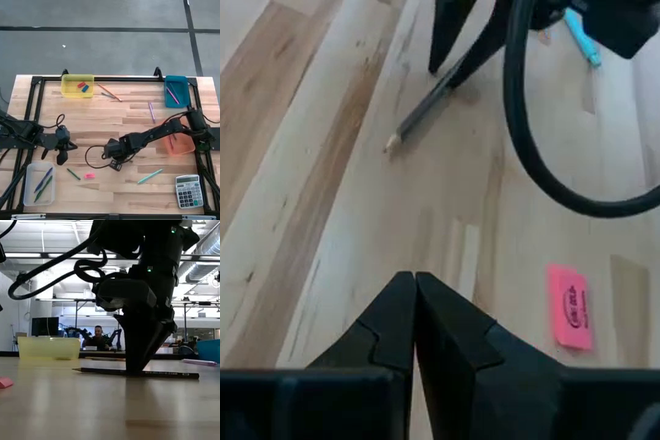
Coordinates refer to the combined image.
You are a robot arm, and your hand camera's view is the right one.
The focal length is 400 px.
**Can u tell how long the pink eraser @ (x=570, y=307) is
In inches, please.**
It's 1.9 in long.

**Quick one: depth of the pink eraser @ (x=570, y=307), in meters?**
Around 0.226 m.

